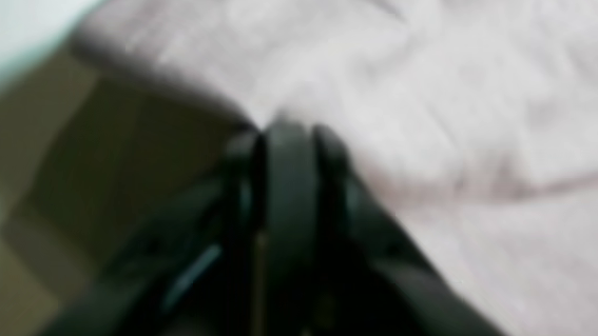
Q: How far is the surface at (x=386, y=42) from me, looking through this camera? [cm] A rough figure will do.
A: about 18 centimeters
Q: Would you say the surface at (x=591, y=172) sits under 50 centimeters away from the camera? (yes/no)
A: yes
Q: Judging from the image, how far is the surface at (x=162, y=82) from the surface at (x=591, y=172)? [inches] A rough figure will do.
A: about 7 inches
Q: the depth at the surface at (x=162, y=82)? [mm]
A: about 146 millimeters
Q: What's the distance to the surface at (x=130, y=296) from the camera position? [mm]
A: about 74 millimeters
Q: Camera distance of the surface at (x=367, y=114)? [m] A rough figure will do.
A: about 0.17 meters
